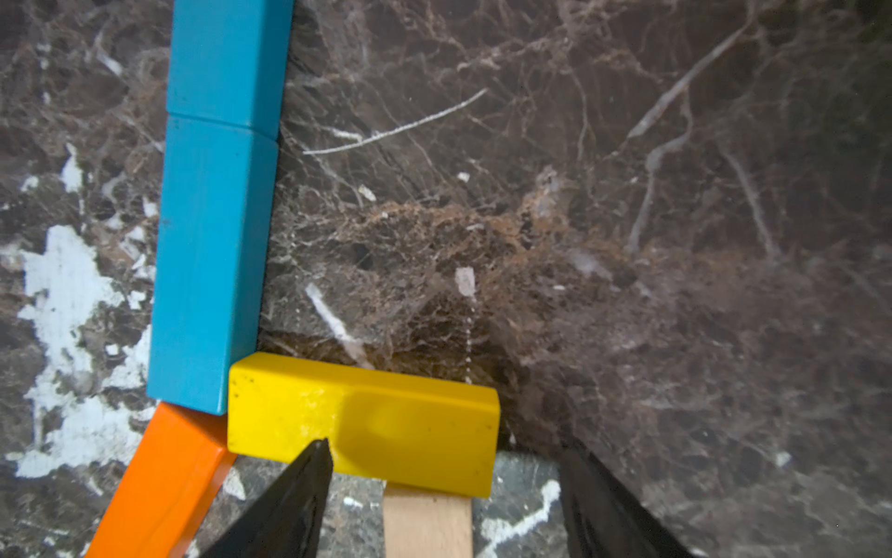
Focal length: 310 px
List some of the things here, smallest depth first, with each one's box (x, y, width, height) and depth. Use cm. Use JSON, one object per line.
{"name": "blue block", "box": [167, 0, 128, 139], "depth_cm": 9.5}
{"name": "blue block", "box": [148, 116, 130, 298], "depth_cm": 9.8}
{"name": "yellow block", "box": [228, 352, 272, 146], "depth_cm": 10.0}
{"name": "wooden block", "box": [383, 483, 89, 75], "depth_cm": 10.4}
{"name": "orange block", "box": [86, 403, 150, 155], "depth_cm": 11.1}

